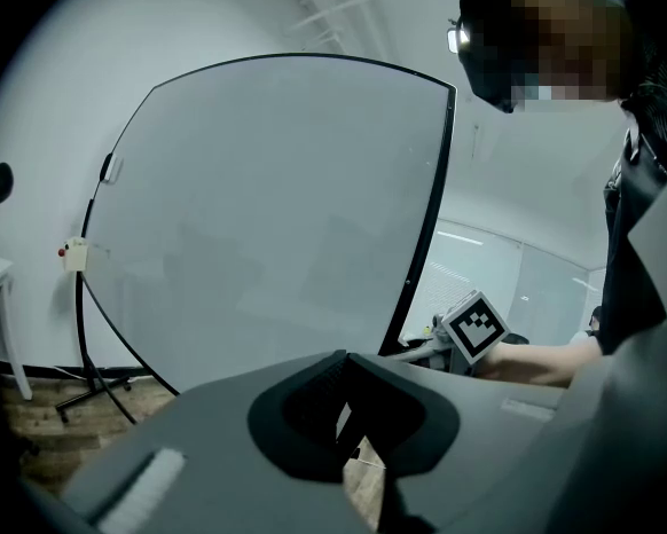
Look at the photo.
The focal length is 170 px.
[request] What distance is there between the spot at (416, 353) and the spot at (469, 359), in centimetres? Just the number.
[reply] 6.7
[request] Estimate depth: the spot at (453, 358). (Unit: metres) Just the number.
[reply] 0.167
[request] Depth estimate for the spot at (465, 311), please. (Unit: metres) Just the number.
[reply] 0.164
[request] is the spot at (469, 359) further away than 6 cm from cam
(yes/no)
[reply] yes
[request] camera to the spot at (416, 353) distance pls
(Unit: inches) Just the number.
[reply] 7.7
